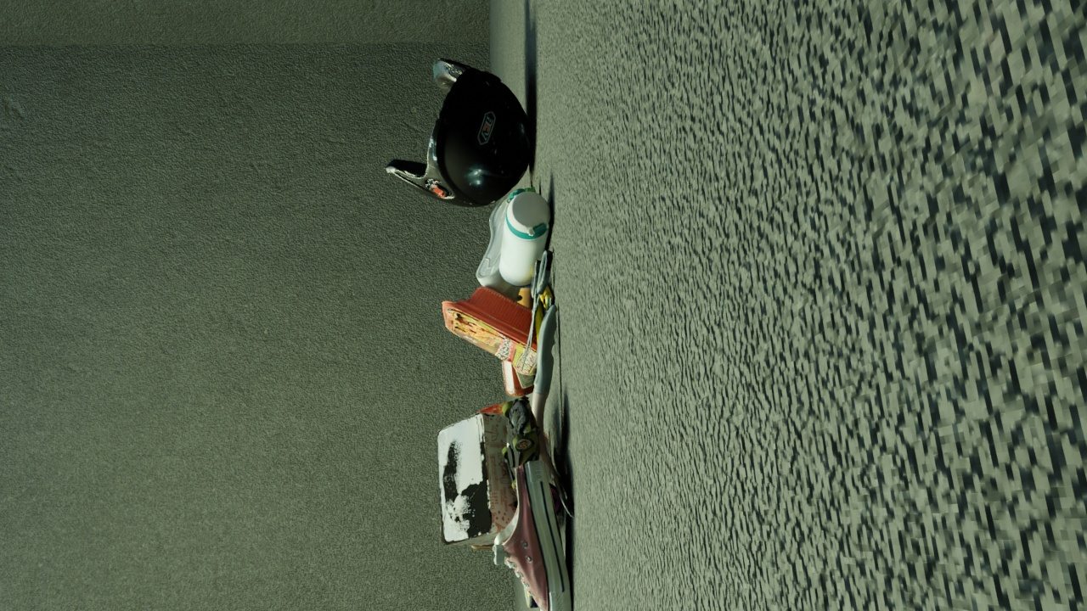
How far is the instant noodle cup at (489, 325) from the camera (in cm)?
130.2
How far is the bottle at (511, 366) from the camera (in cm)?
149.6
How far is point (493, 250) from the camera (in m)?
1.317
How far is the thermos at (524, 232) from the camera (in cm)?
115.2
